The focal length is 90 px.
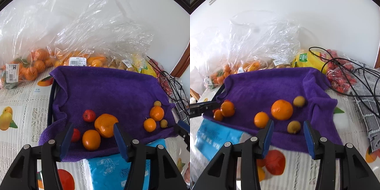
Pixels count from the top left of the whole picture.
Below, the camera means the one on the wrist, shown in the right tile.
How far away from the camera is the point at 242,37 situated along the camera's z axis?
0.810 feet

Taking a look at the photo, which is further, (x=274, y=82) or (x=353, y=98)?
(x=274, y=82)

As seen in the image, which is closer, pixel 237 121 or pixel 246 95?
pixel 237 121

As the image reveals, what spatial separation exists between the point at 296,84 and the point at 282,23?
0.22m

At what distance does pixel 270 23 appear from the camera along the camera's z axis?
236 millimetres

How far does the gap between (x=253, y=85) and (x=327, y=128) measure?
0.839 ft

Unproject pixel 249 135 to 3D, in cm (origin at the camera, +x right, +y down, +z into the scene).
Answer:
(-6.5, 7.3, 14.3)

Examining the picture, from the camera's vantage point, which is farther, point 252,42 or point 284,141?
point 252,42

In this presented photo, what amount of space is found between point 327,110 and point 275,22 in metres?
0.31

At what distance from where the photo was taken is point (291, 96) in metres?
0.23

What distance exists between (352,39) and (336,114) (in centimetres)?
34.2

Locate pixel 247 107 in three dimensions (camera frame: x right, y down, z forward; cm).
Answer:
(-10.3, 3.3, 23.2)

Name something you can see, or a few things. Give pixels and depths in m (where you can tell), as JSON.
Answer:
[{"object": "yellow packet", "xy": [308, 60], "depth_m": 0.272}, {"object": "grey checked cloth", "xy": [374, 123]}, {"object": "small yellow-green fruit", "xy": [294, 126], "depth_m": 0.156}, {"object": "purple towel", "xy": [265, 84], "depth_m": 0.286}]

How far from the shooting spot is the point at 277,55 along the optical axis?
0.29m

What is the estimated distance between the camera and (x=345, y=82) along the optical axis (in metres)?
0.19

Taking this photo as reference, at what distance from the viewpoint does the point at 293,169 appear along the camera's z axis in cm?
11.9

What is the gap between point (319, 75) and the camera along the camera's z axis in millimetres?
224

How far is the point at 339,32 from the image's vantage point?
248 millimetres
